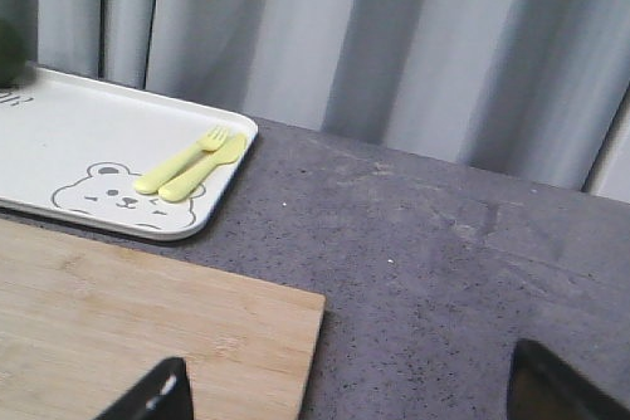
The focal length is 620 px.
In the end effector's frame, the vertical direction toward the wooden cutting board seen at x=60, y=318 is down.
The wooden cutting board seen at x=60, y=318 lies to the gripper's left.
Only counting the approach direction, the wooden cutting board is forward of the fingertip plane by 0.231 m.
